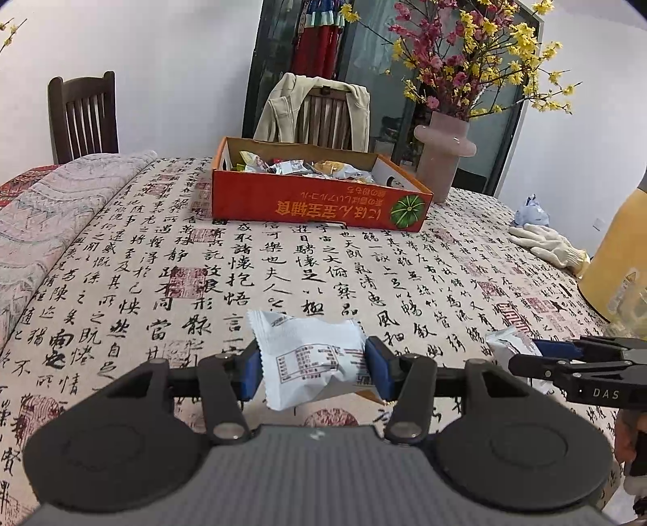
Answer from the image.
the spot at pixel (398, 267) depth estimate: 37 cm
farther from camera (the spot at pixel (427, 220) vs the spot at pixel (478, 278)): the spot at pixel (427, 220)
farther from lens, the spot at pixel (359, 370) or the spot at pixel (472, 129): the spot at pixel (472, 129)
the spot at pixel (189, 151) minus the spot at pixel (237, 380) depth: 155 cm
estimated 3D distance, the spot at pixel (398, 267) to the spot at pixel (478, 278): 13 cm
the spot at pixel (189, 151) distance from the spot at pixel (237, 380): 189 cm
